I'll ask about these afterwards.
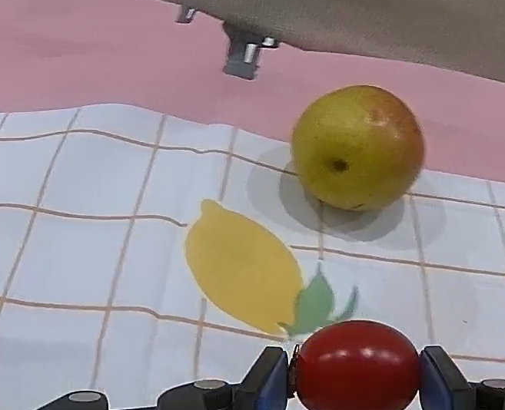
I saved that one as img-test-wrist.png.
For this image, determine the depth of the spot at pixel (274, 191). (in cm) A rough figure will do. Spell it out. twenty-eight centimetres
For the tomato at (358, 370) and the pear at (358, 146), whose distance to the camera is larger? the pear
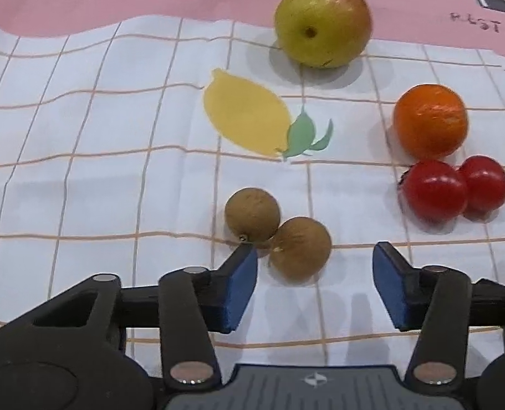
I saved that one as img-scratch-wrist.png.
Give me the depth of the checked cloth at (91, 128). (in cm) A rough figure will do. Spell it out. twenty-three centimetres
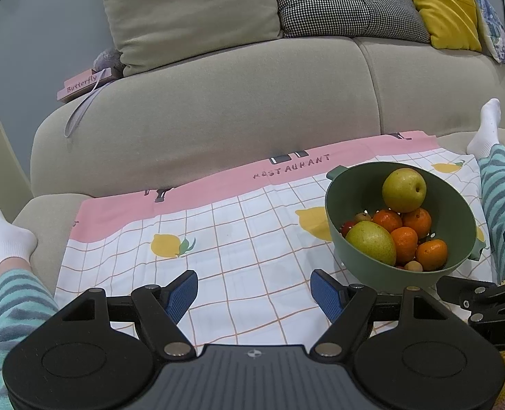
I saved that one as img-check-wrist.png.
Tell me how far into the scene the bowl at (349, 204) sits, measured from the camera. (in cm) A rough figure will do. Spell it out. thirty-five centimetres
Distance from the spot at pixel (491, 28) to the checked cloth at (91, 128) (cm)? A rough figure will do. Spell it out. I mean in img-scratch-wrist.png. thirty-five centimetres
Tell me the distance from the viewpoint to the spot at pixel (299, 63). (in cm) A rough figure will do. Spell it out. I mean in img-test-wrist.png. thirty-five centimetres
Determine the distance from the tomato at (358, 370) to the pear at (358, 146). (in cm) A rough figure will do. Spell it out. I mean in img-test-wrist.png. thirteen centimetres
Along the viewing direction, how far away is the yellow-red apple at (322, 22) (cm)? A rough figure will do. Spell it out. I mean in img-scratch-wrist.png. twenty-three centimetres
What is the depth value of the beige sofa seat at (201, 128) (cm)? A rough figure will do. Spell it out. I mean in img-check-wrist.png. fifty-five centimetres
